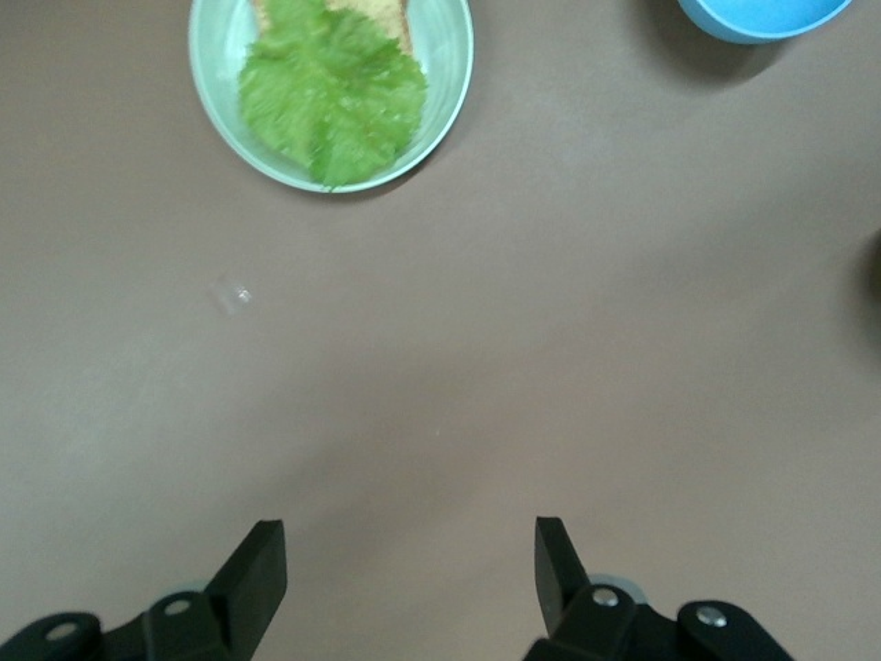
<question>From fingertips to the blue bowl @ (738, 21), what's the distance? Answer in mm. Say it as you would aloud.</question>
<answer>four hundred nineteen millimetres</answer>
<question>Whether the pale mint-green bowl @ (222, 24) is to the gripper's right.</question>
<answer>no</answer>
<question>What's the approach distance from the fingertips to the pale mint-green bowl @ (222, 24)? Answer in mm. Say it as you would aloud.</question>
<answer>two hundred forty-one millimetres</answer>
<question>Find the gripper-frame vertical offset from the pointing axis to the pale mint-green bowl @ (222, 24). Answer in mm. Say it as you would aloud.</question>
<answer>two hundred sixty-seven millimetres up</answer>
